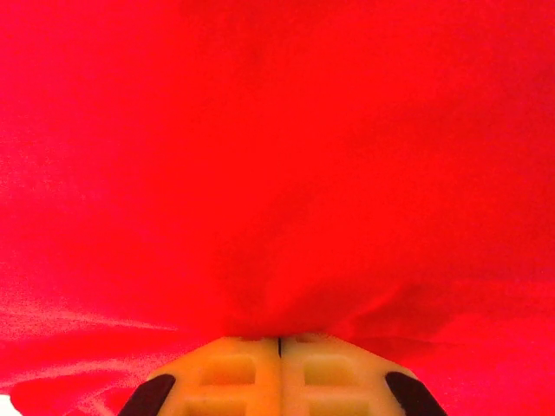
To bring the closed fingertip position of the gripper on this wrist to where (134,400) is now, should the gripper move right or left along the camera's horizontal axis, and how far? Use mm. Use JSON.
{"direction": "left", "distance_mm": 25}

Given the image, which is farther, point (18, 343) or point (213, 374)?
point (18, 343)

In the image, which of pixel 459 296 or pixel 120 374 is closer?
pixel 459 296

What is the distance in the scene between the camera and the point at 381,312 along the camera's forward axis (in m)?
0.086

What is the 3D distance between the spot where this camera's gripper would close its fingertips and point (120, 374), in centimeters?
5.6

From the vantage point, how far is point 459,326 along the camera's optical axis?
0.086 meters

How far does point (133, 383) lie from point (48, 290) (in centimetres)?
4.0

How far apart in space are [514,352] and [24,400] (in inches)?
6.07

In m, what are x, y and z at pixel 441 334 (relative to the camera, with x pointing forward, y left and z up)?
(0.088, -0.044, -0.033)

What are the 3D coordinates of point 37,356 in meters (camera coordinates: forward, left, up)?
(0.107, 0.074, -0.047)

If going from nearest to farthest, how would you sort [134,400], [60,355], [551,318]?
[134,400] → [551,318] → [60,355]

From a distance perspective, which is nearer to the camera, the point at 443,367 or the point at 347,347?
the point at 347,347

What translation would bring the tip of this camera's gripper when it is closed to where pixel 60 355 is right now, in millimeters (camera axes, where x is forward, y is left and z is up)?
(14, 69, -11)

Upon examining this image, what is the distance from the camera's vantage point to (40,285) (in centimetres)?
9.5

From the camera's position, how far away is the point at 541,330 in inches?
3.35

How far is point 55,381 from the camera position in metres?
0.115

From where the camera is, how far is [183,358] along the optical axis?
7.0 centimetres

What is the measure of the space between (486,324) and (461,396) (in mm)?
28

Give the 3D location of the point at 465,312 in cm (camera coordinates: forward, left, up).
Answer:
(8.5, -4.8, -2.6)

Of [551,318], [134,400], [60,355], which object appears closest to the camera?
[134,400]

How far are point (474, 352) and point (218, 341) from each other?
0.069 metres

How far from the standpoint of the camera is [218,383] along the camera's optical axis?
71 millimetres

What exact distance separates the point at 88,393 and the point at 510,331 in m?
0.130

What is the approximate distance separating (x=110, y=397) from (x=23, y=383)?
3.0 cm

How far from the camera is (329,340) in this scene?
7.7cm

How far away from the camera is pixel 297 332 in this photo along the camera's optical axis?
0.267ft
